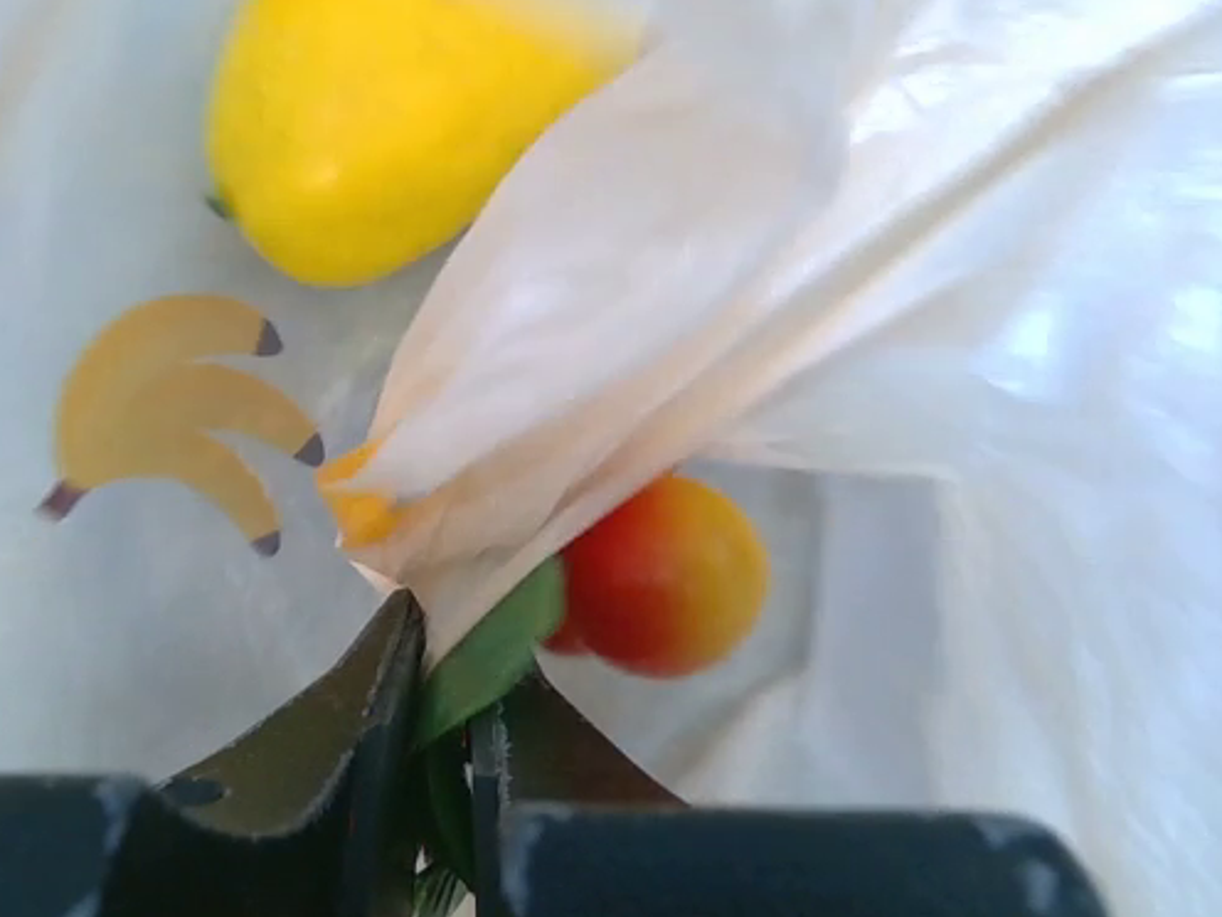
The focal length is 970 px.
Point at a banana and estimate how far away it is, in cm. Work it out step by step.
Location: (141, 410)
Edge pixels: (62, 394), (322, 440)
Size in pixels = sqrt((322 - 62)^2 + (440 - 394)^2) = 264 px
Real size: about 5.7 cm
Distance = focal length * real size / size in pixels = 970 * 5.7 / 264 = 20.9 cm
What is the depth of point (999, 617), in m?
0.181
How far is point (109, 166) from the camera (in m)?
0.214
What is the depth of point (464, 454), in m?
0.128
